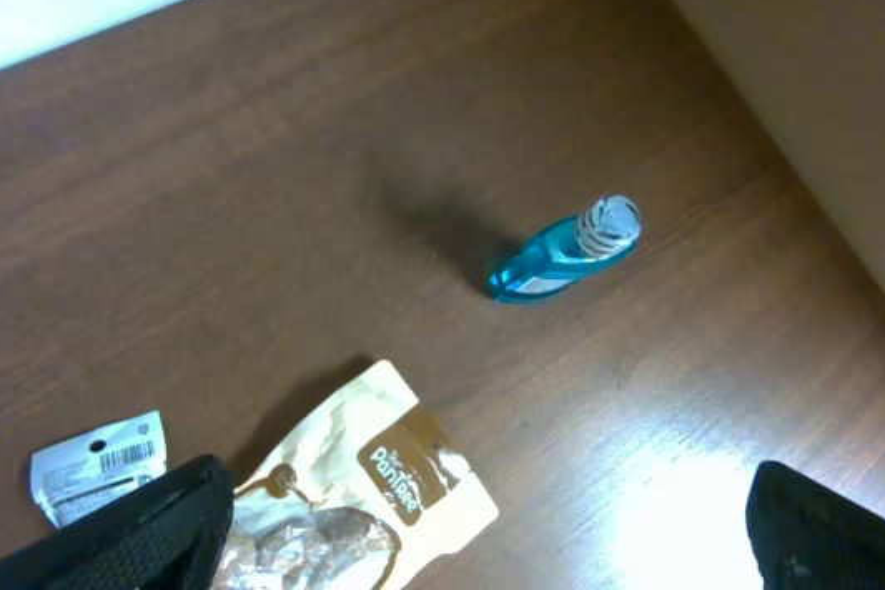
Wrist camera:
Which would a vertical shutter slit moving right-to-left across the frame expose last, the cream packet near (361,501) or the blue bottle near (589,240)?
the cream packet

To approach the barcode from its side facing away from the gripper, should you come in from the left or right, in the camera's view?
left

Were the wrist camera rolled upside down about its lens axis, would the barcode show up to the left or right of the cream packet near (361,501)?
right

